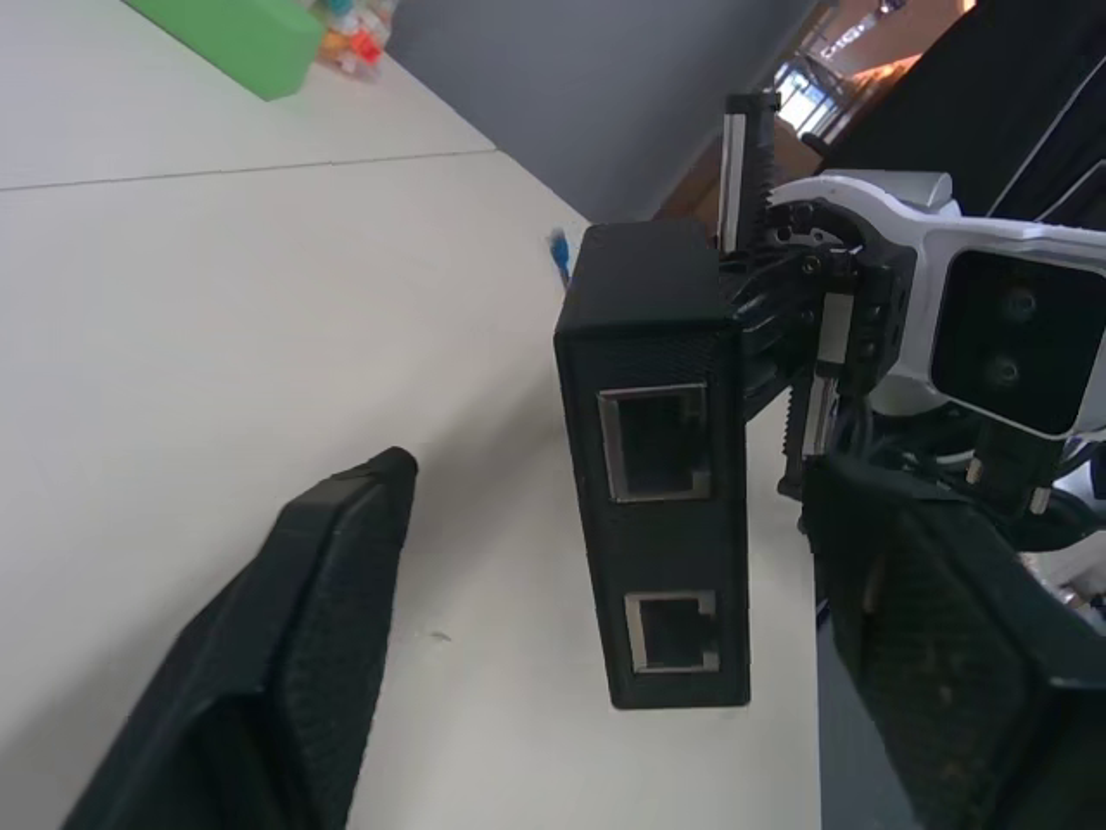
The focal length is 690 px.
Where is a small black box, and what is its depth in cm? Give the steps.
Location: (647, 332)
Opposite edges: (574, 470), (744, 460)
Span in the image = sqrt((744 - 574)^2 + (470 - 460)^2) = 170 px
Physical span ≈ 2.4 cm
Depth = focal length * physical span / span in the image = 690 * 2.4 / 170 = 9.7 cm
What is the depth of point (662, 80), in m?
0.872
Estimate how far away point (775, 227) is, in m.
0.168
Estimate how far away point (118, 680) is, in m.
0.158
